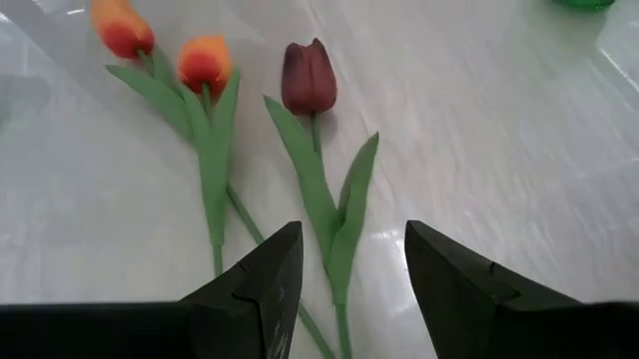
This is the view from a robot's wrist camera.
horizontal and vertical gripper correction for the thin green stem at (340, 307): 0.00 metres to the left / 0.07 metres down
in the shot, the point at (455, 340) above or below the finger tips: Below
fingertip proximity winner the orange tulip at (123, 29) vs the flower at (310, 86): The flower
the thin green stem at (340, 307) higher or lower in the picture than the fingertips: Lower
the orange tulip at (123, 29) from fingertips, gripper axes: 0.16 metres to the left / 0.08 metres up / 0.16 metres forward
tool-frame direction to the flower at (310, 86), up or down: Up
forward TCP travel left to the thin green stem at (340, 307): 0.04 metres
